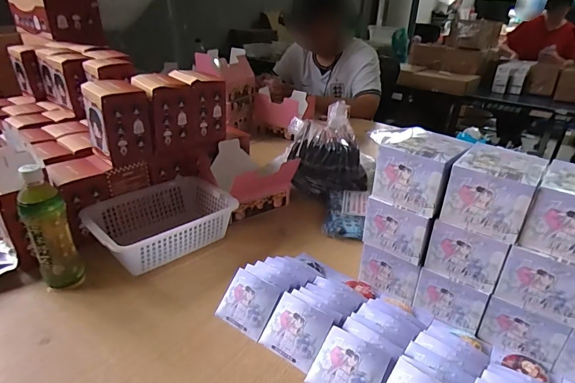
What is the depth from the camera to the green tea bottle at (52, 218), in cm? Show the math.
Opposite edges: (27, 164), (68, 288)
True size across the line of sight ≈ 22.2 cm
Apparent size = √((68 − 27)² + (288 − 164)²) = 131 px
Focal length ≈ 390 px
Distance from the camera = focal length × true size ÷ apparent size = 390 × 22.2 ÷ 131 = 66.1 cm
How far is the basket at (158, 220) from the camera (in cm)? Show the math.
Opposite edges: (101, 244), (232, 196)
True size across the line of sight ≈ 29.2 cm
Apparent size = √((232 − 101)² + (244 − 196)²) = 140 px
Distance from the camera = focal length × true size ÷ apparent size = 390 × 29.2 ÷ 140 = 81.3 cm
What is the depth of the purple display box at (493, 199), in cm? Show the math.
Opposite edges: (505, 148), (477, 233)
True size across the line of sight ≈ 13.1 cm
Apparent size = √((505 − 477)² + (233 − 148)²) = 89 px
Distance from the camera = focal length × true size ÷ apparent size = 390 × 13.1 ÷ 89 = 57.4 cm
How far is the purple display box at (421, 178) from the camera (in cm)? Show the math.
Opposite edges: (376, 152), (447, 179)
True size across the line of sight ≈ 12.1 cm
Apparent size = √((447 − 376)² + (179 − 152)²) = 76 px
Distance from the camera = focal length × true size ÷ apparent size = 390 × 12.1 ÷ 76 = 62.1 cm
